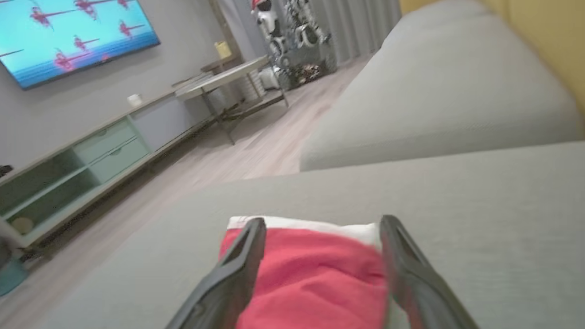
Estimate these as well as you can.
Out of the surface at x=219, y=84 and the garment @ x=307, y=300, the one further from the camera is the surface at x=219, y=84.
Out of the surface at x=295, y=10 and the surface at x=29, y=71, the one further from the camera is the surface at x=295, y=10.
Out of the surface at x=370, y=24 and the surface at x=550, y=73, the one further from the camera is the surface at x=370, y=24.
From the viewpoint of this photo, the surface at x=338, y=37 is 3.63 m away.
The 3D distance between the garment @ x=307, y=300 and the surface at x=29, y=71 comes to 2.58 m.
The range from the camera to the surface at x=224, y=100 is 3.33 m.
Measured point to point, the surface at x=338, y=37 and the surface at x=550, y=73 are 3.37 m apart.
